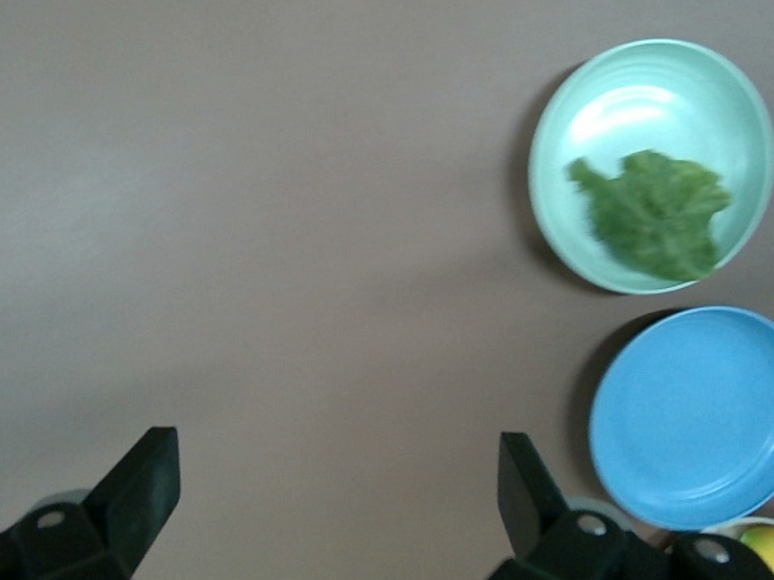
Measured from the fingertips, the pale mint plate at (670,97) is 0.419 meters away.
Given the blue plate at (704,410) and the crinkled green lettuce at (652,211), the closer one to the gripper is the crinkled green lettuce.
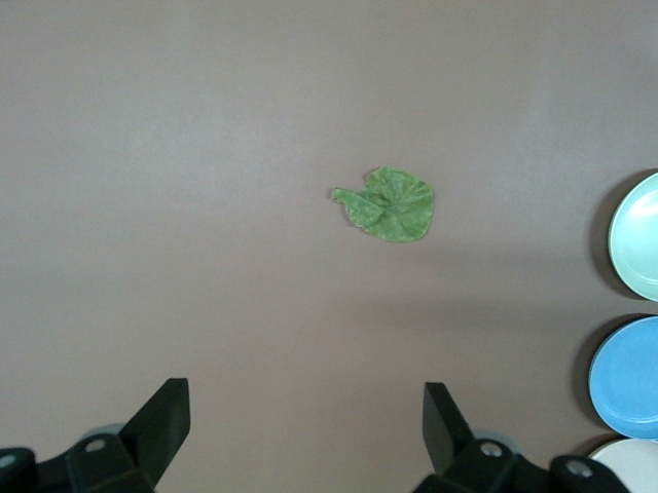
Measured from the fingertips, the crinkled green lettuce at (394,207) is 0.449 meters away.
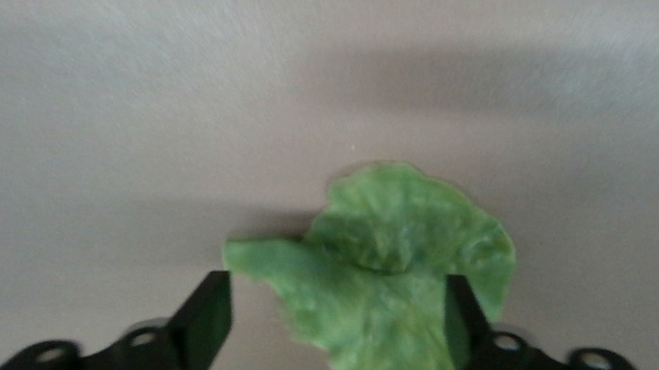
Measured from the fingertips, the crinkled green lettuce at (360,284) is 0.053 meters away.
